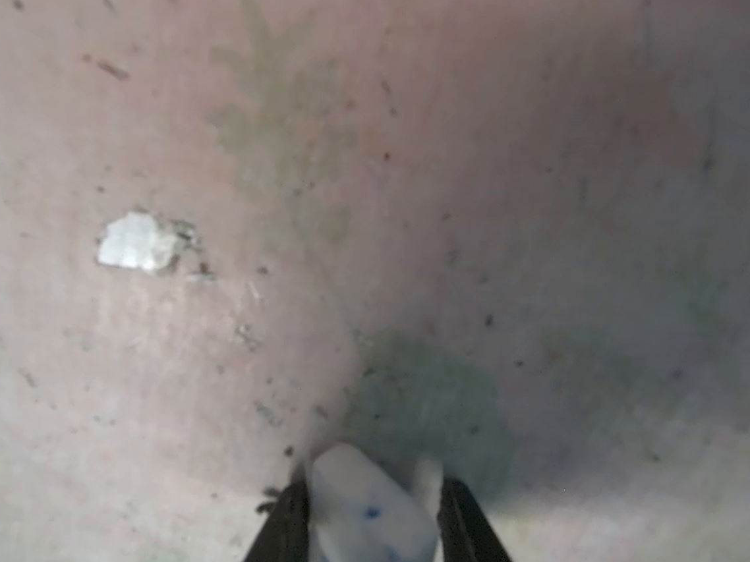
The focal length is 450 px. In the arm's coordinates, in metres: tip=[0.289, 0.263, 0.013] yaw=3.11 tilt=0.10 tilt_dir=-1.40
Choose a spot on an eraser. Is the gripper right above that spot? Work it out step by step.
Eraser: at (372, 530)
Spot straight below the gripper: (366, 500)
Error right in the image: about 0.001 m
Error up in the image: about 0.008 m (measured in the arm's xy plane; from this camera angle, the point appears below the landing spot)
Image right, in the arm's axes = (cos(yaw), sin(yaw)) = (cos(3.11), sin(3.11)) = (-1.000, 0.032)
Image up, in the arm's axes = (-sin(yaw), cos(yaw)) = (-0.032, -1.000)
Move = error right * image right + error up * image up = 0.001 * (-1.000, 0.032) + 0.008 * (-0.032, -1.000) = (-0.001, -0.008) m
Target = tip + move = (0.289, 0.263) + (-0.001, -0.008) = (0.288, 0.255) m
Distance to move = sqrt((-0.001)^2 + (-0.008)^2) = 0.008 m
Lined up (within 0.02 m)? 0.008 < 0.02, so yes
